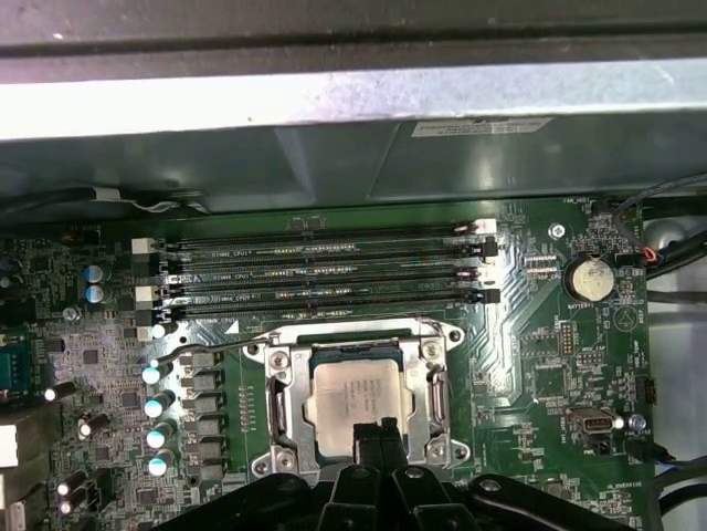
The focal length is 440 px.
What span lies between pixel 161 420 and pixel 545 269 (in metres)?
0.19

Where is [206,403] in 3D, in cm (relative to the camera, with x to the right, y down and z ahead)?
(-6.5, 6.0, 19.6)

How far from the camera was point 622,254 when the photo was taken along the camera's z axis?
0.683 ft

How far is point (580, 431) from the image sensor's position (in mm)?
210

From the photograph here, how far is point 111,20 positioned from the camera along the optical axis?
0.05 meters

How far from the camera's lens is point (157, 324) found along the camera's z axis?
19.1 cm

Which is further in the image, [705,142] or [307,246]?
[307,246]

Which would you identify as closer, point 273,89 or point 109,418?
point 273,89

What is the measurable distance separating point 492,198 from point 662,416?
0.15 metres

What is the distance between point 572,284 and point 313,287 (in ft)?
0.40

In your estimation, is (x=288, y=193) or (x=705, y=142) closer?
(x=705, y=142)

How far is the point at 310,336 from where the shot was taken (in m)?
0.20

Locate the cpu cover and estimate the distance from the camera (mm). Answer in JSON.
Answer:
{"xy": [281, 393], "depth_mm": 199}

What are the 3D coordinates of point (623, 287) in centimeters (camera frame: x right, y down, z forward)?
(13.2, 0.8, 21.0)

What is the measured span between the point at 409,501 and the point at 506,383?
12.6cm

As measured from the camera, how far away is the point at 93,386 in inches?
7.88

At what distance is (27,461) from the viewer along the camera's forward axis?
0.585 ft

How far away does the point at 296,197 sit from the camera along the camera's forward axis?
0.587ft
